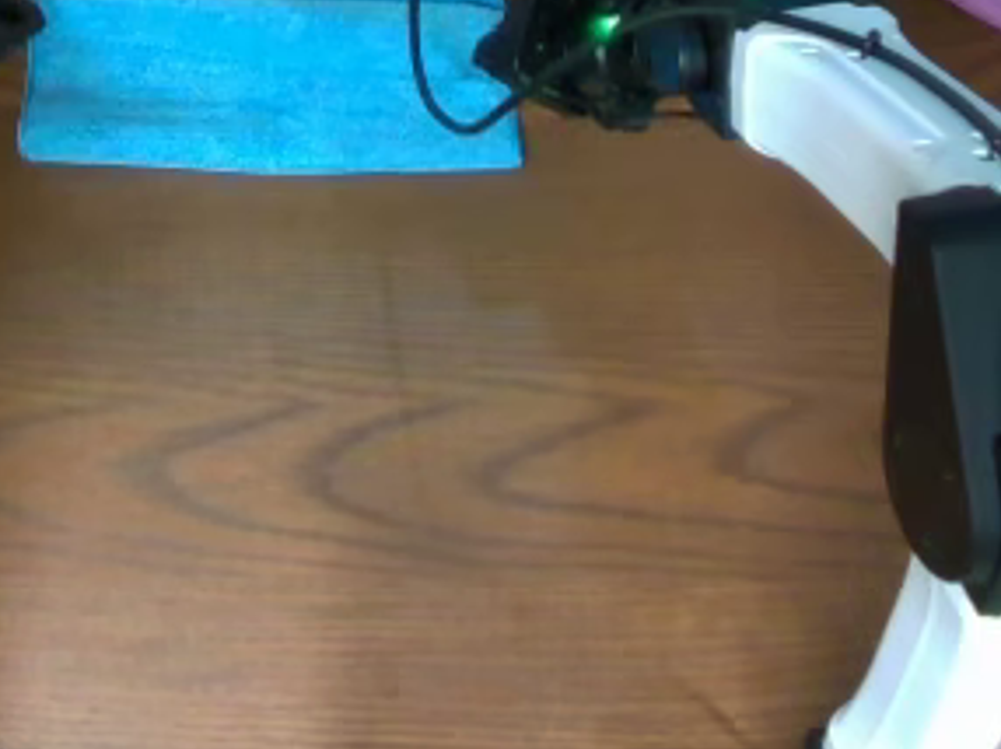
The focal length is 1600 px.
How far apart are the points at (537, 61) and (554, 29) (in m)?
0.020
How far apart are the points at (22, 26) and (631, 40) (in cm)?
34.8
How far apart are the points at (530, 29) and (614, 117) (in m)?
0.075
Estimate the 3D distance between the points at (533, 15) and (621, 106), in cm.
7.8
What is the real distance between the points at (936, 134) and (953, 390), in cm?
10.6
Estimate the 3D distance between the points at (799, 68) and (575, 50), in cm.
20.9
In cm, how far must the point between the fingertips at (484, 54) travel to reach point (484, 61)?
1.5
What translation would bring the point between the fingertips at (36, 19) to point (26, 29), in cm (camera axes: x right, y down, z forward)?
-0.3, 0.9, -2.0
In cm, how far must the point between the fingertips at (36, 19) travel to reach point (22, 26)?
2.3
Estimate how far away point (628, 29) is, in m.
0.801
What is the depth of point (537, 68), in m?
0.836
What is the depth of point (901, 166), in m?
0.554
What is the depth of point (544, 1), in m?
0.836
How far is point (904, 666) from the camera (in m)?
0.610
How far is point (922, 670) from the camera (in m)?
0.595
